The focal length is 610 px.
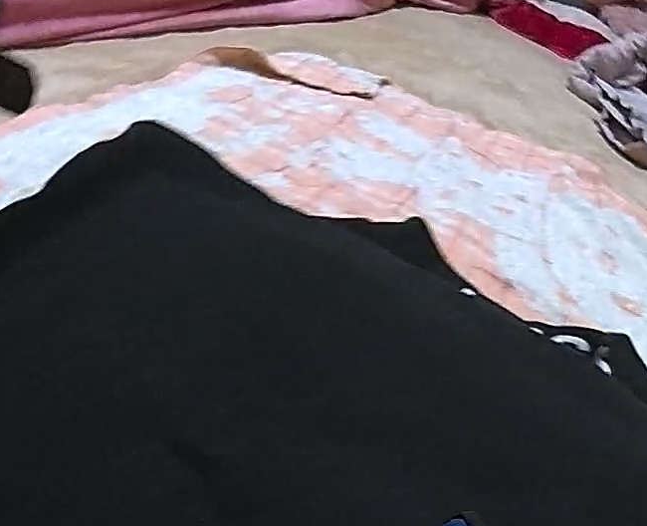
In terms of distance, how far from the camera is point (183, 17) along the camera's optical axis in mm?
660

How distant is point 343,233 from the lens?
0.947 feet

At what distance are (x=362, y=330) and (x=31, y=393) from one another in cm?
12.8

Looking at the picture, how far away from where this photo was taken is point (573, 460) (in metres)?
0.226

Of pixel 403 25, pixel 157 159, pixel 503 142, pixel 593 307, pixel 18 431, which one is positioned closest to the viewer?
pixel 18 431

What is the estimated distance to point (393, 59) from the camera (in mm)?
779

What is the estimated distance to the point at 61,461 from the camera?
0.155 m

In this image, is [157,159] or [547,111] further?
[547,111]

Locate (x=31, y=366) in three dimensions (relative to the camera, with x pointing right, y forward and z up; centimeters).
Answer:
(-9.1, 17.5, -3.1)

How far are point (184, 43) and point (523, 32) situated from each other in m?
1.195

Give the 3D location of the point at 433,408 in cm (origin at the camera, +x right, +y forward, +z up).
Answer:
(4.2, 22.3, -5.3)

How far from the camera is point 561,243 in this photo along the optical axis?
0.427 metres

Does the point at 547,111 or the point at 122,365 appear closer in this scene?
the point at 122,365

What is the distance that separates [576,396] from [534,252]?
0.161 meters

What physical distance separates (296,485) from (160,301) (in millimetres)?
85

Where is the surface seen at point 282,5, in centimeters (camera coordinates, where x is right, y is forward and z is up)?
(-4.2, 79.6, 35.5)

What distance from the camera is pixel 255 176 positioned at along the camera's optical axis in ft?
1.200

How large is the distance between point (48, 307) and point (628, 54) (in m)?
1.074

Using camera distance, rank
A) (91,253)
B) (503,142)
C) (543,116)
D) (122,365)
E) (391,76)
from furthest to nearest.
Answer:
(543,116) → (391,76) → (503,142) → (91,253) → (122,365)

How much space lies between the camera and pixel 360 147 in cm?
45.9

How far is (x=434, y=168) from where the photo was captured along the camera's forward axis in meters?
0.468

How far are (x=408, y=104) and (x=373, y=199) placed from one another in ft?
0.796
